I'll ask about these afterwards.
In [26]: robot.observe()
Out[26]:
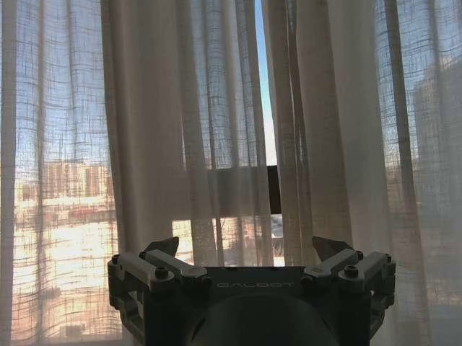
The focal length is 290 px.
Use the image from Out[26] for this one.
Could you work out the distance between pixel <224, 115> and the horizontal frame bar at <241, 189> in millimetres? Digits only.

182

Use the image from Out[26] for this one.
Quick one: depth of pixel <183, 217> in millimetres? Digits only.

689

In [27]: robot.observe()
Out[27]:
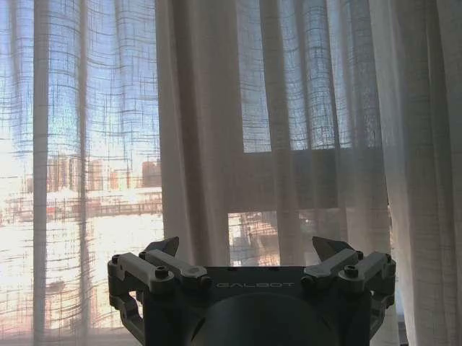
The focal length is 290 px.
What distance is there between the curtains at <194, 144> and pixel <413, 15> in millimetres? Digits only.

574

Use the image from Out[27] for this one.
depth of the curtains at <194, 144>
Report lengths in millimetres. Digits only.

694

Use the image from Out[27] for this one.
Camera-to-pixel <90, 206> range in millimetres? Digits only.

680

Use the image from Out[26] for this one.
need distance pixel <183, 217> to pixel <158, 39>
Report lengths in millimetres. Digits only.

432

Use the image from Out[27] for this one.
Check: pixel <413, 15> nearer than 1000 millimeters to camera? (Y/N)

Y

